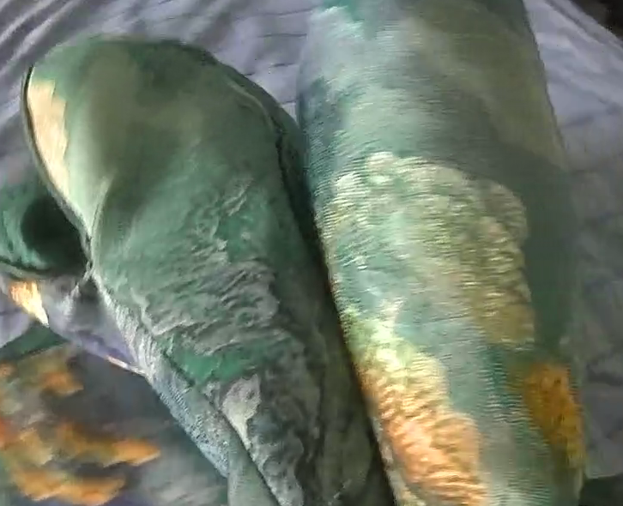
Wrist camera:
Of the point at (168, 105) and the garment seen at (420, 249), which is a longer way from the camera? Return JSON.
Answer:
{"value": "point at (168, 105)"}
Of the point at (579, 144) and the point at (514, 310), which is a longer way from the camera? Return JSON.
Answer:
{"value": "point at (579, 144)"}
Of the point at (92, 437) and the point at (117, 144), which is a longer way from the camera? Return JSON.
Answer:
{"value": "point at (92, 437)"}
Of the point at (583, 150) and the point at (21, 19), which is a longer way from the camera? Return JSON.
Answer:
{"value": "point at (21, 19)"}
